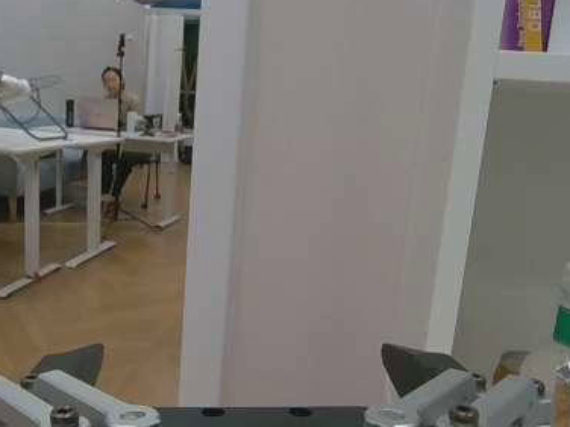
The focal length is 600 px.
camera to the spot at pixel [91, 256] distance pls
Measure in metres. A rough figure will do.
3.53
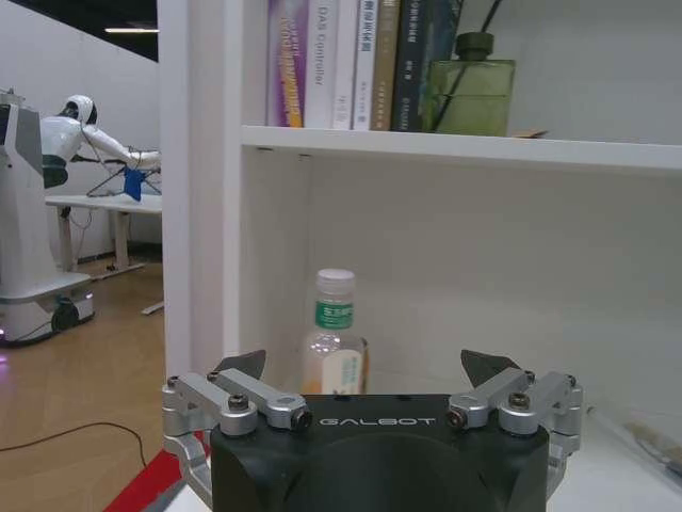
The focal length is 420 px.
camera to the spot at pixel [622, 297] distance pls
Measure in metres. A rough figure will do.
0.57
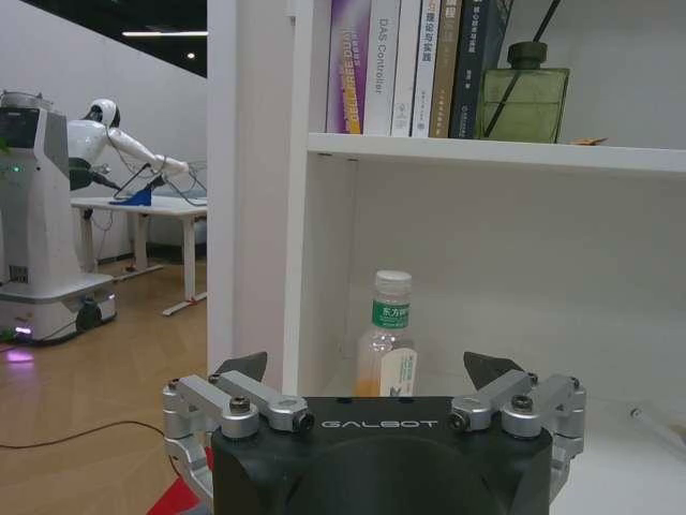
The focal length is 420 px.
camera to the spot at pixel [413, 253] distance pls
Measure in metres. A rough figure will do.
0.66
